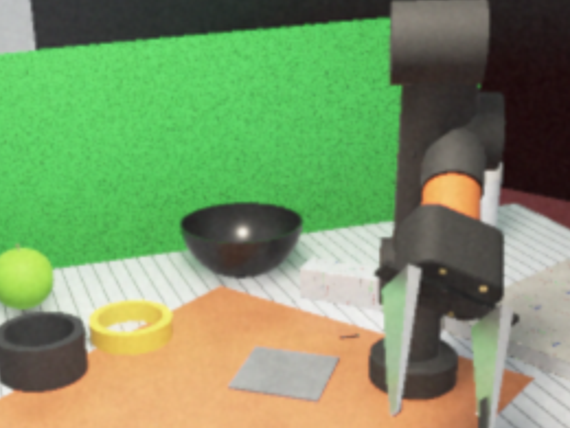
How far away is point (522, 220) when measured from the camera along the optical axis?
138.5 cm

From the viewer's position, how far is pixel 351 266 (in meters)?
1.114

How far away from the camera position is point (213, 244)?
3.699ft

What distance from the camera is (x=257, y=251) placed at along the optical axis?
1.129m

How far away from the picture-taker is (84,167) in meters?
1.342

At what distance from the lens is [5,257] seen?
1.070 metres

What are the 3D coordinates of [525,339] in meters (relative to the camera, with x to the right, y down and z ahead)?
(0.248, 0.131, 0.975)

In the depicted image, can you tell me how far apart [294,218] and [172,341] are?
11.50 inches

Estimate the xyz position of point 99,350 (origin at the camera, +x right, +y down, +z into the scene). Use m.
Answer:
(-0.206, 0.151, 0.989)

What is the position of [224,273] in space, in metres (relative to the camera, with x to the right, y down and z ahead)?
(-0.077, 0.076, 1.163)

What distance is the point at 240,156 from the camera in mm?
1428

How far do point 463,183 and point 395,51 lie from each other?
0.116 metres

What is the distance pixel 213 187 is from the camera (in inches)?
56.19

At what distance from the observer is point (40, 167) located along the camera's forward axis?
4.323 feet
